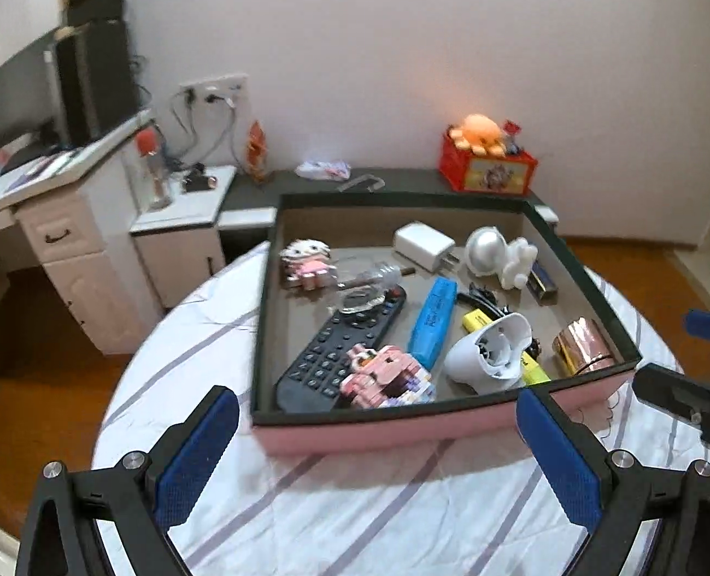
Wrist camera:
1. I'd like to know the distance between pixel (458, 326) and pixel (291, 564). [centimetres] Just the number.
22.6
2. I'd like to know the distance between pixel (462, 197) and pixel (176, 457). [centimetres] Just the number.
35.2
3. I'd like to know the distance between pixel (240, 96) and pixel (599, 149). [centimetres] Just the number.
163.5
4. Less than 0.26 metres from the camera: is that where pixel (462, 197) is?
Nope
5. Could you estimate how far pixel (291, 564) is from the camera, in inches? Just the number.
5.6
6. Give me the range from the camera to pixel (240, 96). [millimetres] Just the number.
994
